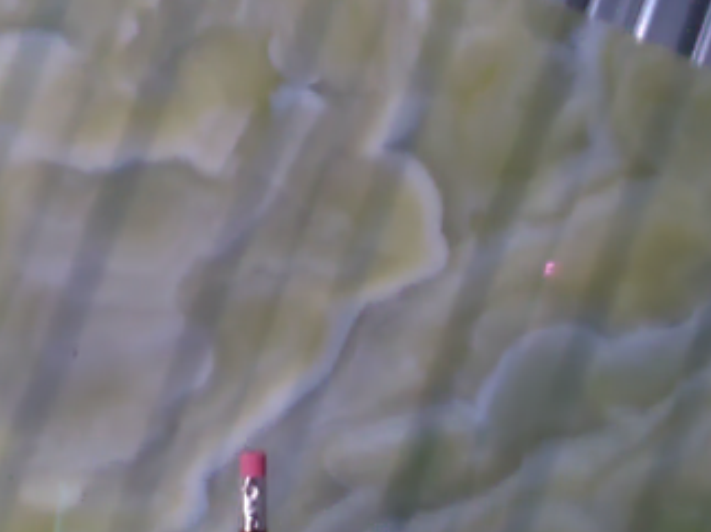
Is the point at (381, 366) less than 0.5 m away from where the picture was taken?
Answer: Yes.
Along the viewing direction, how far away is the point at (443, 7)?
Answer: 0.334 m.
From the point at (439, 306), how far is the point at (443, 7)?
Answer: 0.098 m.
